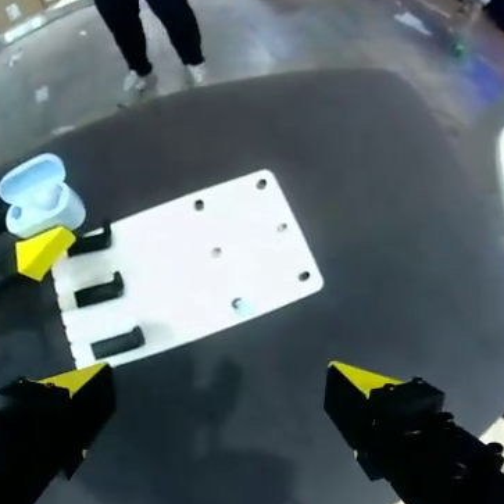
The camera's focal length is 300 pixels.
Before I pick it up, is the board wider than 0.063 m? Yep.
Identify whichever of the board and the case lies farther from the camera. board
